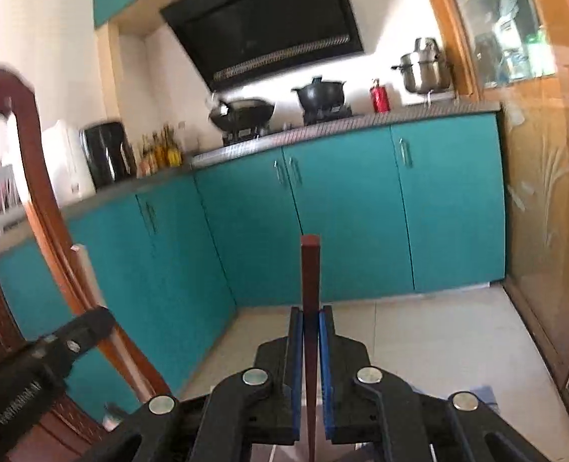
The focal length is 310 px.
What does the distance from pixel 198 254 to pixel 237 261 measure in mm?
202

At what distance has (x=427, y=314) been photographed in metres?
1.119

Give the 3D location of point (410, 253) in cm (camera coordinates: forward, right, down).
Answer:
(117.2, 50.6, 9.0)

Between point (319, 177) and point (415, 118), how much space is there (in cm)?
42.9

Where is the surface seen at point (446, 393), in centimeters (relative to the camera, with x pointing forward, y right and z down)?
(74.7, 48.1, 49.3)

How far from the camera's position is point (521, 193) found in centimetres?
85.9

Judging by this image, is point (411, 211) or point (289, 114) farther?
point (289, 114)

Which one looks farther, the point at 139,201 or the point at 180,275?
the point at 180,275

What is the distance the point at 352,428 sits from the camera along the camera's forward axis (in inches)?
2.51

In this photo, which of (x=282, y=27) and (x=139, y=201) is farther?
(x=282, y=27)

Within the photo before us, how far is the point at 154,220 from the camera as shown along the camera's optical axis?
1056mm

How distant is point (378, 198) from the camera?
1133 mm

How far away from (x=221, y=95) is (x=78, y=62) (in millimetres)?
879

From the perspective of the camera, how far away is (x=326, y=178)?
1165 mm

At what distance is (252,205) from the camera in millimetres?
1289

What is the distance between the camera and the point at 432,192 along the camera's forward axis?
106.5 centimetres

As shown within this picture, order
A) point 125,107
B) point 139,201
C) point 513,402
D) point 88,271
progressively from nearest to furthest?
point 88,271
point 513,402
point 139,201
point 125,107

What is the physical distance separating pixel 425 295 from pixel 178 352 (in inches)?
41.38

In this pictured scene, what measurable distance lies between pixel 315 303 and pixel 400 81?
1611 millimetres

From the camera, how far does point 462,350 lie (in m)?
0.877

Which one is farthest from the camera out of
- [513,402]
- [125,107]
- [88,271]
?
[125,107]

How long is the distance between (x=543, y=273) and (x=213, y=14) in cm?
178.2

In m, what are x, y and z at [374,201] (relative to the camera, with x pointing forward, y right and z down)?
(1.141, 0.343, -0.114)
